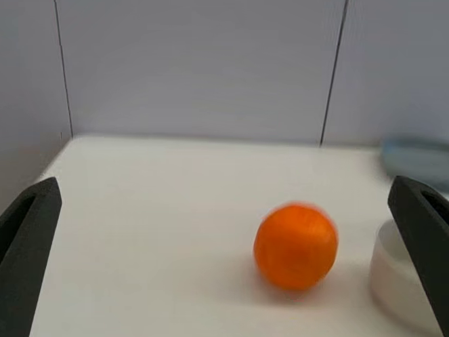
Q1. How wide should I open the fingers to get around the orange?
A1. 7.2 cm.

